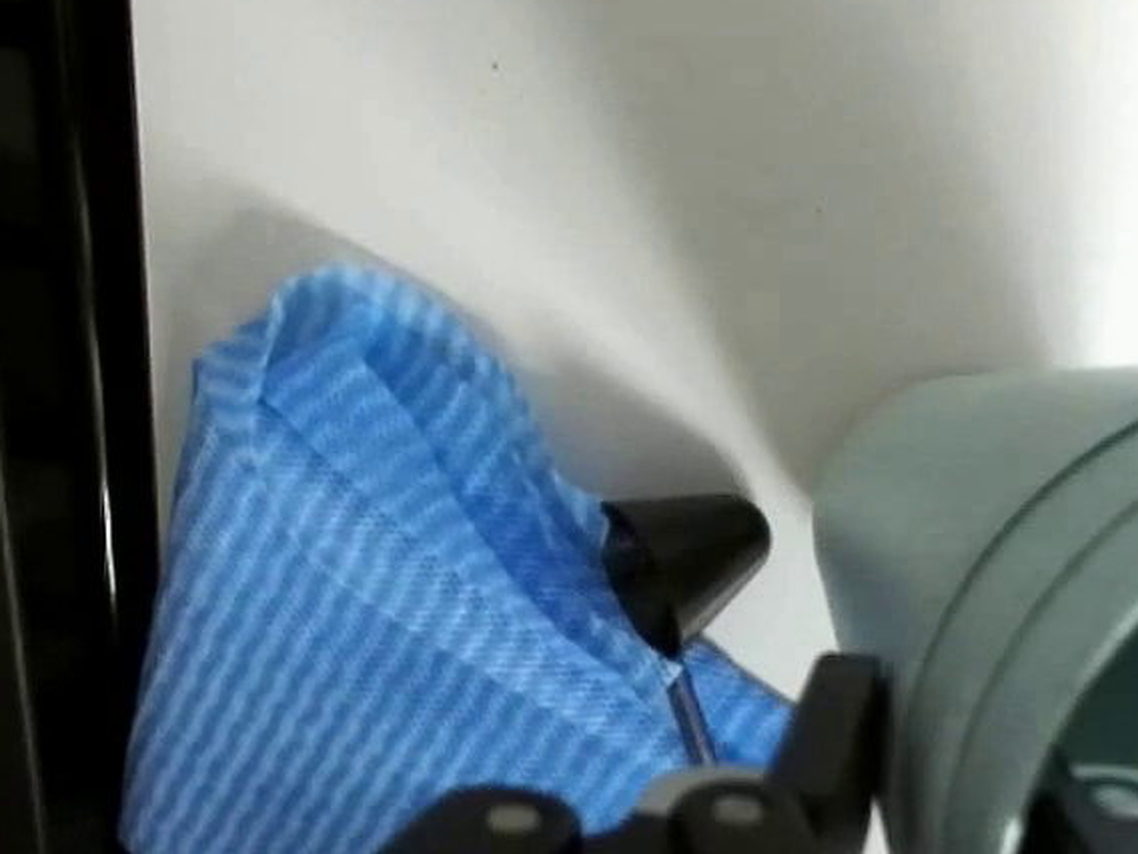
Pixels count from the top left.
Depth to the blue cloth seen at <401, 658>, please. about 12.6in
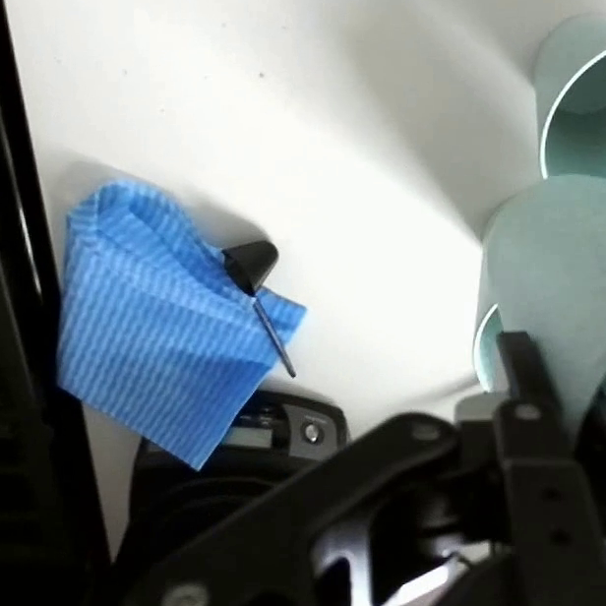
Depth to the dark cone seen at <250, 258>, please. about 17.3in
